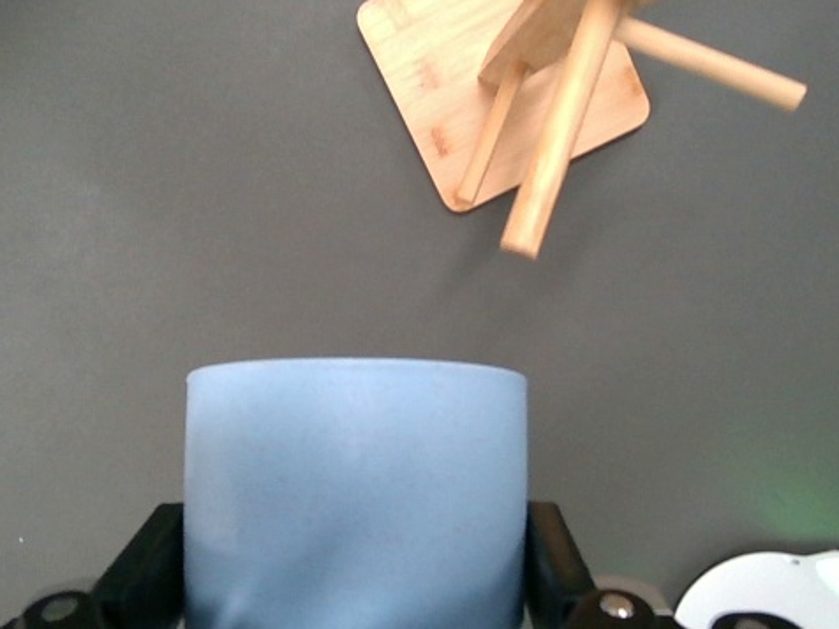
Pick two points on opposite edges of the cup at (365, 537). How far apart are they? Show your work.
Physical span ~ 6.5 cm
Edge pixels: (185, 537), (522, 537)
Span in the image = 522 - 185 = 337 px
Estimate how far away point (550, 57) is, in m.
0.303
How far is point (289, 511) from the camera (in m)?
0.114
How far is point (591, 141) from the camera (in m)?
0.484
